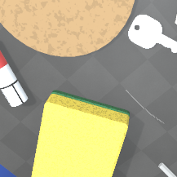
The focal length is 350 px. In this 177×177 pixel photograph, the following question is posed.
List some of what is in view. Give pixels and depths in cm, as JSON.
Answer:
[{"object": "battery", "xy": [2, 73], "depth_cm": 27.2}, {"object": "sponge", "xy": [77, 151], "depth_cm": 27.6}]

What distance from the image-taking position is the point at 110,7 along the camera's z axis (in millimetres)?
248

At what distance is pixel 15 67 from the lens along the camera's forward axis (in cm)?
28.3

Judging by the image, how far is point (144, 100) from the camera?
0.906ft

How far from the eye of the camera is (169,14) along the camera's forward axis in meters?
0.246
